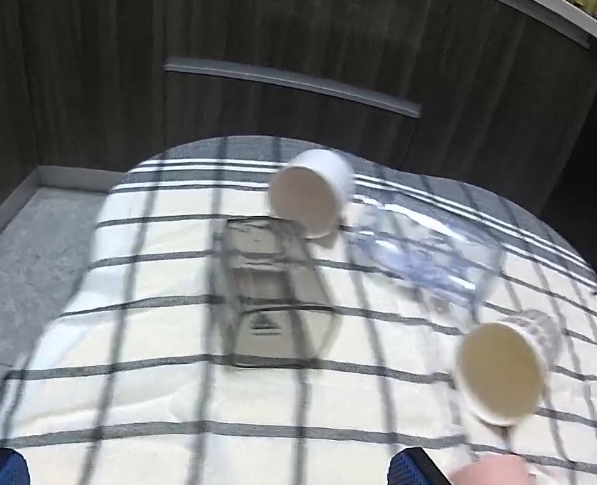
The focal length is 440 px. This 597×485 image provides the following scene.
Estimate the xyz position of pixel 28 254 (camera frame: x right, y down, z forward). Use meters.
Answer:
(-0.677, 0.008, 0.961)

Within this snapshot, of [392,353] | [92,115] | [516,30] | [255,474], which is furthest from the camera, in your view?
[92,115]

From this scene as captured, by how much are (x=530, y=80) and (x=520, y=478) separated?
976 mm

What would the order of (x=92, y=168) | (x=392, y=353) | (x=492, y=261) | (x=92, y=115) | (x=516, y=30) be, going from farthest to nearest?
(x=92, y=168) > (x=92, y=115) > (x=516, y=30) > (x=492, y=261) > (x=392, y=353)

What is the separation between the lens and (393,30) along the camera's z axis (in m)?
0.874

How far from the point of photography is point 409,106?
0.981 meters

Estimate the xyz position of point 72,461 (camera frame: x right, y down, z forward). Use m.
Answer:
(-0.121, 0.118, 0.194)

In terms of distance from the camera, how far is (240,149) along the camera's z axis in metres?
0.506

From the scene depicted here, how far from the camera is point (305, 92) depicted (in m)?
0.982

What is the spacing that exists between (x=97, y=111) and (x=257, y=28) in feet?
1.521

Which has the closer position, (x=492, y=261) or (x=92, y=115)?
(x=492, y=261)

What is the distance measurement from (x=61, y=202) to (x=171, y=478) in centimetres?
114.7

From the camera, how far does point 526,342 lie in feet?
0.834

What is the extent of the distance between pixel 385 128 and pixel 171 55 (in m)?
0.523

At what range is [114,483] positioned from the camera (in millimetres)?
191

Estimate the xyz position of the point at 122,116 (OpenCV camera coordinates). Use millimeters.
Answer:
(-431, -339, 1030)

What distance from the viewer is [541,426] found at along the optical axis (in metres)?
0.290

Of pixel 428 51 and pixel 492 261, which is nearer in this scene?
pixel 492 261

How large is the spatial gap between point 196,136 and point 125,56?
272 millimetres

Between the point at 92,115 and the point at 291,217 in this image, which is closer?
the point at 291,217

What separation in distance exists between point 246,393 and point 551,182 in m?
1.079

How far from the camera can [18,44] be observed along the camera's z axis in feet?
2.838

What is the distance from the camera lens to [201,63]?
3.108 feet
